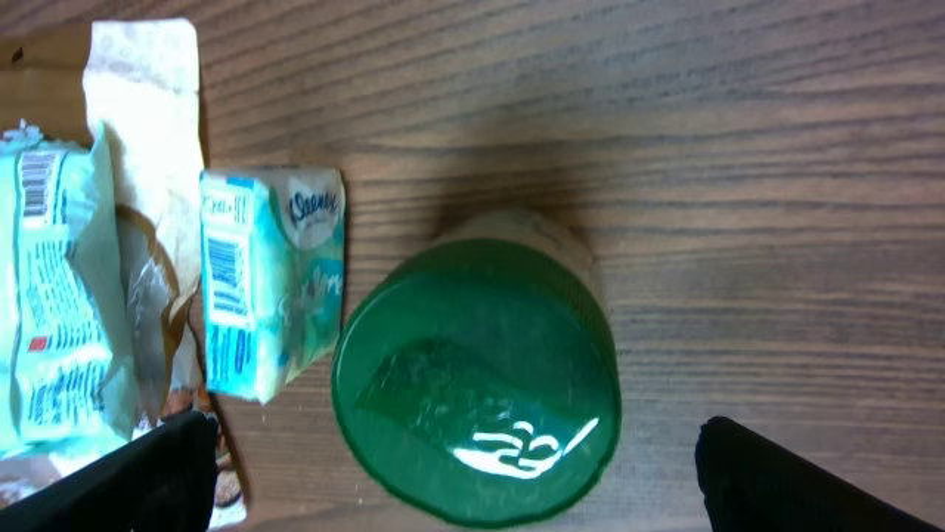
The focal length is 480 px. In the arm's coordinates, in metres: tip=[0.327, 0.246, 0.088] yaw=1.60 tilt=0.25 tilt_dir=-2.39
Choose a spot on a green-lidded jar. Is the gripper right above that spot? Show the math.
Green-lidded jar: pixel (473, 376)
Going straight down, the gripper lands at: (475, 411)
Gap right in the picture: about -0.001 m
Gap up in the picture: about 0.009 m
Picture right, in the arm's axes = (cos(yaw), sin(yaw)) = (cos(1.60), sin(1.60)) = (-0.029, 1.000)
Picture up, in the arm's axes = (-sin(yaw), cos(yaw)) = (-1.000, -0.029)
Move = gap right * picture right + gap up * picture up = -0.001 * (-0.029, 1.000) + 0.009 * (-1.000, -0.029) = (-0.009, -0.001) m
New position = tip + move = (0.327, 0.246) + (-0.009, -0.001) = (0.318, 0.245) m
Length of the move = sqrt((-0.009)^2 + (-0.001)^2) = 0.009 m
Lined up (within 0.02 m)? 0.009 < 0.02, so yes
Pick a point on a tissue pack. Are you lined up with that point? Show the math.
Tissue pack: pixel (273, 281)
Going straight down, the gripper lands at: (475, 411)
Gap right in the picture: about -0.069 m
Gap up in the picture: about 0.016 m
Picture right, in the arm's axes = (cos(yaw), sin(yaw)) = (cos(1.60), sin(1.60)) = (-0.029, 1.000)
Picture up, in the arm's axes = (-sin(yaw), cos(yaw)) = (-1.000, -0.029)
Move = gap right * picture right + gap up * picture up = -0.069 * (-0.029, 1.000) + 0.016 * (-1.000, -0.029) = (-0.014, -0.069) m
New position = tip + move = (0.327, 0.246) + (-0.014, -0.069) = (0.313, 0.177) m
Length of the move = sqrt((-0.014)^2 + (-0.069)^2) = 0.070 m
Lined up (within 0.02 m)? 0.070 >= 0.02, so no
